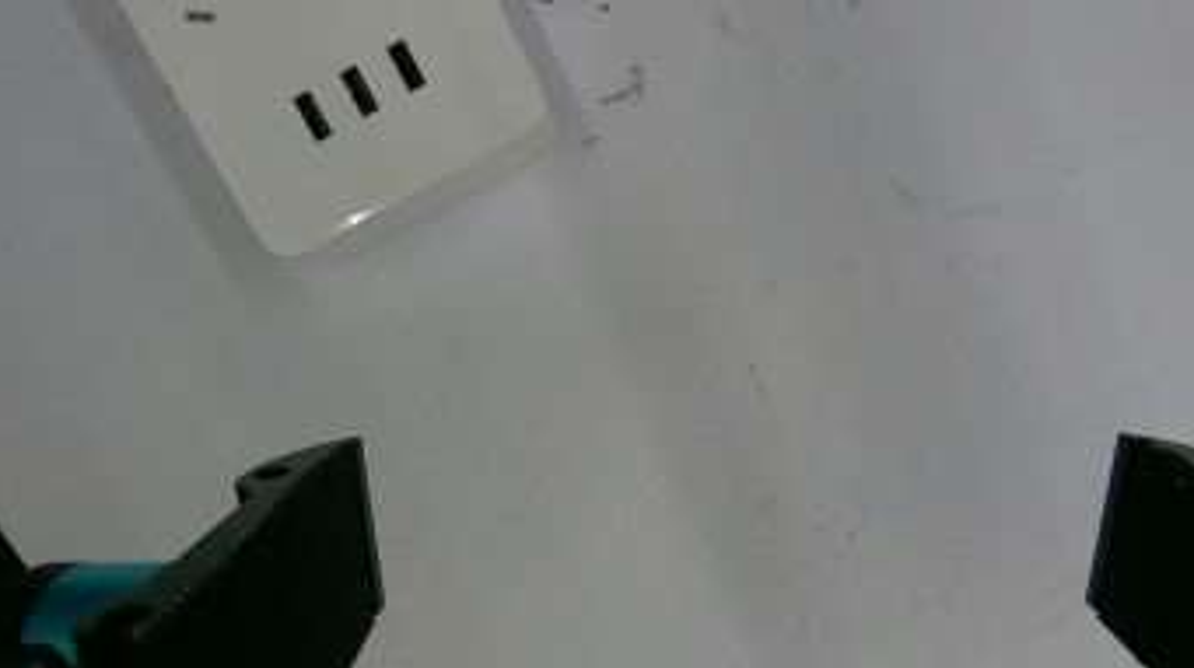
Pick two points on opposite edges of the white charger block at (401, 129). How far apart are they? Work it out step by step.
Physical size ≈ 9.2 cm
Opposite edges: (197, 129), (551, 129)
Apparent size = 551 - 197 = 354 px
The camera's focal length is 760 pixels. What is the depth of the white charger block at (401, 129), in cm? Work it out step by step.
Distance from the camera = focal length × physical size / apparent size = 760 × 9.2 / 354 = 19.8 cm
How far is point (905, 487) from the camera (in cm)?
24.8
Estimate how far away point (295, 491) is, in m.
0.082
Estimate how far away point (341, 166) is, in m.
0.199
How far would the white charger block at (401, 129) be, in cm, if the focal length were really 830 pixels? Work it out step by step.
Distance from the camera = focal length × physical size / apparent size = 830 × 9.2 / 354 = 21.6 cm
